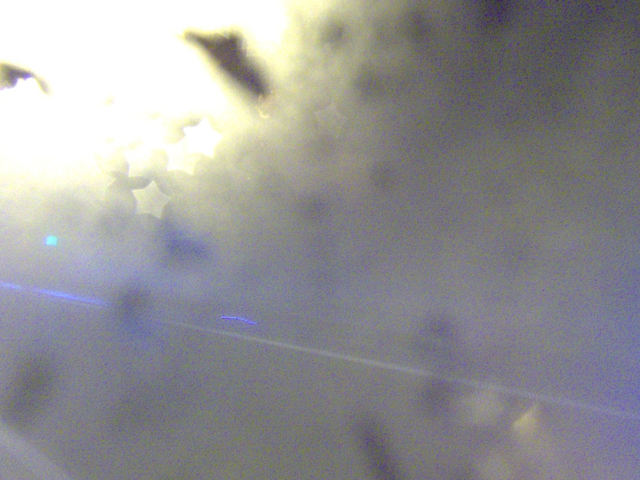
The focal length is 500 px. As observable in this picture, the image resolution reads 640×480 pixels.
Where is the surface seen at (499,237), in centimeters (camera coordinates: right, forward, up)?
(239, 649, 3)

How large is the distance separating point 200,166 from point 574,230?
26.8 feet

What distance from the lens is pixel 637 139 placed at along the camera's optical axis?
534 centimetres

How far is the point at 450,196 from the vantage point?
22.8 feet

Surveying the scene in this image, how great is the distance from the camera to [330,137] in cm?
849

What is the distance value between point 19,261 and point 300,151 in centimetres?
1633

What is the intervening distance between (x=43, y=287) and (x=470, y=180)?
1285 cm

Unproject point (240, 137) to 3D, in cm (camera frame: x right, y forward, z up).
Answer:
(-162, 1033, 205)

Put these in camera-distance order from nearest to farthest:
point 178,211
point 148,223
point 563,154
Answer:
1. point 563,154
2. point 178,211
3. point 148,223

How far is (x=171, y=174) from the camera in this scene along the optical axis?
1235cm

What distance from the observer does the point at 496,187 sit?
6.51 m

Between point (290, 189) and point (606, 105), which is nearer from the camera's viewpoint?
point (606, 105)

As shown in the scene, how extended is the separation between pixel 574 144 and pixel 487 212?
1368mm

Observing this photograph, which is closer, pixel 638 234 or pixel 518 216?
pixel 638 234

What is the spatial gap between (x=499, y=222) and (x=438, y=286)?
124cm

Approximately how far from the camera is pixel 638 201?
5344 mm

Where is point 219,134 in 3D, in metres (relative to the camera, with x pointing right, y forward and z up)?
(-2.12, 10.75, 2.18)

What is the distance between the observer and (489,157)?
21.5 ft

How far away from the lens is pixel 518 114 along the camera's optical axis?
20.4 feet

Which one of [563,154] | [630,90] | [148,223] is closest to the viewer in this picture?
[630,90]

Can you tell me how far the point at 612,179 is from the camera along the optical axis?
5511mm

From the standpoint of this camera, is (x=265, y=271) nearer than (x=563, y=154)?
No

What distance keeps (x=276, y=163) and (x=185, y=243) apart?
3672 millimetres
